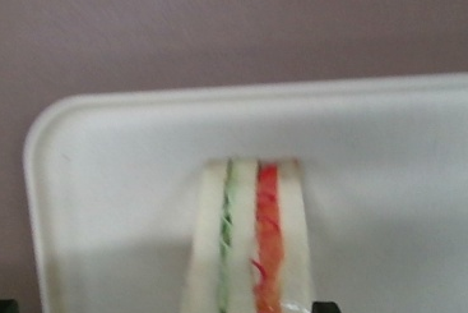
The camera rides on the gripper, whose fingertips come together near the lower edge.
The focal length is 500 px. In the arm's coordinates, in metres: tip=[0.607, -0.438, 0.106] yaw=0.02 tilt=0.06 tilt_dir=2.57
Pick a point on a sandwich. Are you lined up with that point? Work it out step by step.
Sandwich: pixel (248, 311)
Where the gripper would land: (191, 223)
Offset right in the image: about 0.027 m
Offset up in the image: about -0.012 m
Image right, in the arm's axes = (cos(yaw), sin(yaw)) = (cos(0.02), sin(0.02)) = (1.000, 0.020)
Image up, in the arm's axes = (-sin(yaw), cos(yaw)) = (-0.020, 1.000)
Move = offset right * image right + offset up * image up = 0.027 * (1.000, 0.020) + (-0.012) * (-0.020, 1.000) = (0.027, -0.011) m
Target = tip + move = (0.607, -0.438) + (0.027, -0.011) = (0.634, -0.449) m
Length of the move = sqrt(0.027^2 + (-0.011)^2) = 0.029 m
Lined up (within 0.02 m)? 0.029 >= 0.02, so no
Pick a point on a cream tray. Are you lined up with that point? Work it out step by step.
Cream tray: pixel (431, 220)
Where the gripper would land: (191, 223)
Offset right in the image: about 0.126 m
Offset up in the image: about 0.001 m
Image right, in the arm's axes = (cos(yaw), sin(yaw)) = (cos(0.02), sin(0.02)) = (1.000, 0.020)
Image up, in the arm's axes = (-sin(yaw), cos(yaw)) = (-0.020, 1.000)
Move = offset right * image right + offset up * image up = 0.126 * (1.000, 0.020) + 0.001 * (-0.020, 1.000) = (0.126, 0.004) m
Target = tip + move = (0.607, -0.438) + (0.126, 0.004) = (0.733, -0.434) m
Length of the move = sqrt(0.126^2 + 0.004^2) = 0.126 m
Lined up (within 0.02 m)? 0.126 >= 0.02, so no
